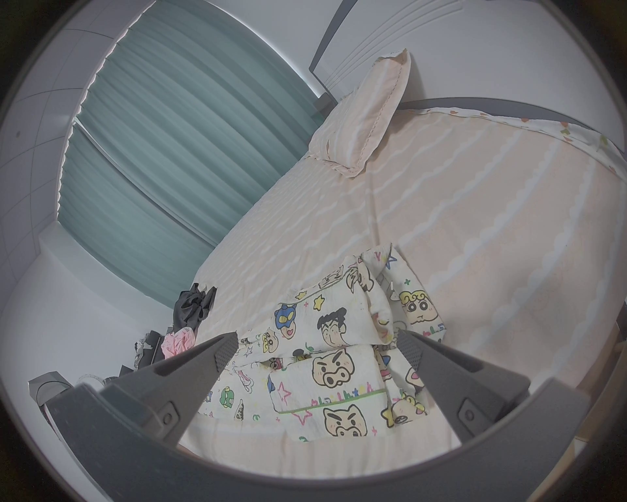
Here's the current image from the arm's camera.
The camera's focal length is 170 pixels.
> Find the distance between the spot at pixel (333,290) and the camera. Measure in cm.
approximately 23.0 centimeters
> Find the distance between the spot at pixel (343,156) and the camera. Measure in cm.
approximately 46.9 centimeters
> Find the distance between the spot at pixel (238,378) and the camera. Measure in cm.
approximately 26.4 centimeters
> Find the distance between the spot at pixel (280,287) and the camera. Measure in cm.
approximately 36.1 centimeters
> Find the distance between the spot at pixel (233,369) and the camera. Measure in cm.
approximately 28.8 centimeters
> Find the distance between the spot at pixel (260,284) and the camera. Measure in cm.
approximately 43.5 centimeters
